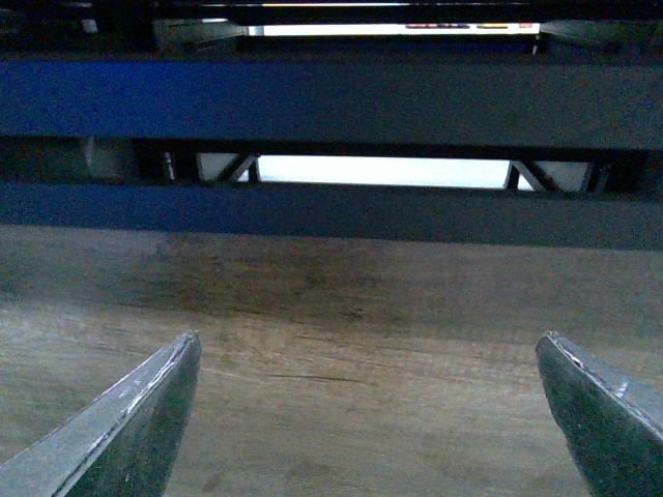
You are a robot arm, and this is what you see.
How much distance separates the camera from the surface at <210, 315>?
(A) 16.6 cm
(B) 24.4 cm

B

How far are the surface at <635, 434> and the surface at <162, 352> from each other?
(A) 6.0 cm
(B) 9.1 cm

B

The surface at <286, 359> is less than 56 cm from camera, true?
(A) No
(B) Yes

B

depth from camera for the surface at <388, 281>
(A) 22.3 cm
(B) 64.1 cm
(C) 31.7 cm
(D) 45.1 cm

A

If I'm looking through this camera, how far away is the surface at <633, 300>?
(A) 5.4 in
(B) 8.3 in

B

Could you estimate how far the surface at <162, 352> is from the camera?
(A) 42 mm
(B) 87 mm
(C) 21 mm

B

